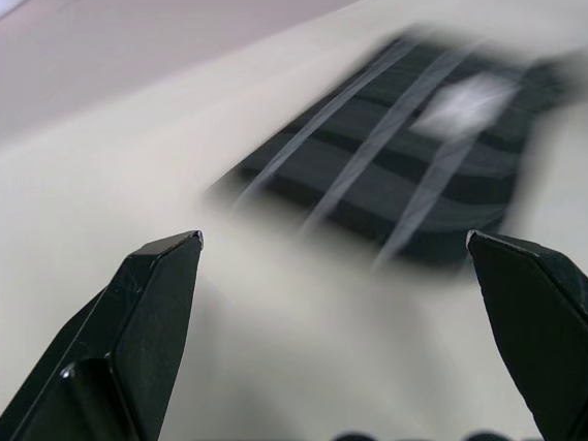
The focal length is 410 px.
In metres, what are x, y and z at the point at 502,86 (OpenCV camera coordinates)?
(0.140, -0.091, 0.269)

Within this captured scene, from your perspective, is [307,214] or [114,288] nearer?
[114,288]

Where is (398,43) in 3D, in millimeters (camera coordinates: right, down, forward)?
(83, -140, 320)

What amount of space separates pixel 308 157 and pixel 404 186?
5.2 cm

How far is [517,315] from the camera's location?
0.08 metres

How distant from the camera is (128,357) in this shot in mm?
62

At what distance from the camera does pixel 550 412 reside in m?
0.07

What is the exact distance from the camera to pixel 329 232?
0.580 feet

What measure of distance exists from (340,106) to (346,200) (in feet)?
0.29

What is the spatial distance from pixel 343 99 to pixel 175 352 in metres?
0.21

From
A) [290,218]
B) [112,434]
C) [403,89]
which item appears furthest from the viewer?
[403,89]

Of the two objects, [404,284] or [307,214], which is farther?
[307,214]

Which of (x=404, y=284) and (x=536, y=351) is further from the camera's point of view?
(x=404, y=284)

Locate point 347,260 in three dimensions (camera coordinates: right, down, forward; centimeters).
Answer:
(2.2, 1.6, 16.5)

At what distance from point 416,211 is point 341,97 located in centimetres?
10.9

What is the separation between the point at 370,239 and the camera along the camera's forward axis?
0.17 m

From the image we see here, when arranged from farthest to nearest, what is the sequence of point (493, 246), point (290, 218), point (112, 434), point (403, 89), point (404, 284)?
point (403, 89), point (290, 218), point (404, 284), point (493, 246), point (112, 434)

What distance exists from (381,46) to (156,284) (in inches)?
11.82

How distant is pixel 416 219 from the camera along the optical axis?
18.4 centimetres

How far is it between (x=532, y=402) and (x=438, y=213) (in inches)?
4.75

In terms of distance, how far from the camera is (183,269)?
0.09 m

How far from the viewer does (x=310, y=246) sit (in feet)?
0.56

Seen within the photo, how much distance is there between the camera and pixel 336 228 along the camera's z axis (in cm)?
17.9
